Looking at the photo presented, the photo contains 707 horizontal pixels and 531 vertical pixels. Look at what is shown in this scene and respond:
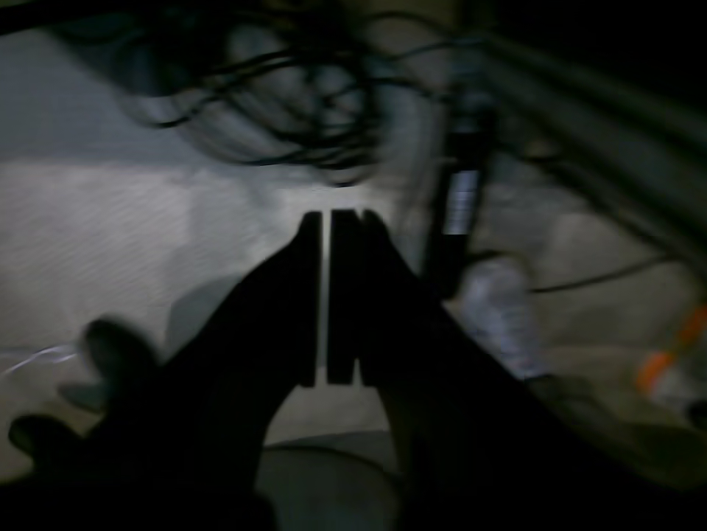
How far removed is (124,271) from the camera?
0.78 meters

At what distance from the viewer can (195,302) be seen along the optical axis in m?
0.82

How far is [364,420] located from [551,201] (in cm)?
72.5

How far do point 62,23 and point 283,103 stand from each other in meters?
0.32

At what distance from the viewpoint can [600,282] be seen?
797mm

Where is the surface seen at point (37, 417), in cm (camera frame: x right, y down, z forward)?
(-84.8, 40.7, 103.8)

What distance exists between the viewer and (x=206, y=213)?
0.71m

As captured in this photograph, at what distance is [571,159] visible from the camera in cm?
28.1

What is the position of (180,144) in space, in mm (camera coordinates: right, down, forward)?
(-282, -196, 644)

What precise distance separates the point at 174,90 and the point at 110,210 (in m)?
0.26

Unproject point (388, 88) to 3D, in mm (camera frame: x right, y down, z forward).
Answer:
(51, -261, 595)

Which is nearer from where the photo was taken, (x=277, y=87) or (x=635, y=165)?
(x=635, y=165)

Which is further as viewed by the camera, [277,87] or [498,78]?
[277,87]

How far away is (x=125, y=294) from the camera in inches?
31.88

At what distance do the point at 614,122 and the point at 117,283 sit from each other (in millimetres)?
852

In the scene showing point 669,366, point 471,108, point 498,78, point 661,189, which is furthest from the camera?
point 669,366

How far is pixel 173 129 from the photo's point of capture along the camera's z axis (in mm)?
631

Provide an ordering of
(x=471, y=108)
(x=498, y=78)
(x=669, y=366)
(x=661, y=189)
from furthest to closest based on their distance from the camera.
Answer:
1. (x=669, y=366)
2. (x=471, y=108)
3. (x=498, y=78)
4. (x=661, y=189)

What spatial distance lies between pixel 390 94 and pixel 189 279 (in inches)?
20.13

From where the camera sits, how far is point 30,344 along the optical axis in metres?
0.89

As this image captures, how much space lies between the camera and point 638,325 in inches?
33.75

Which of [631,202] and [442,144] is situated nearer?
[631,202]

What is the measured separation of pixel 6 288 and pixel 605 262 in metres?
1.21
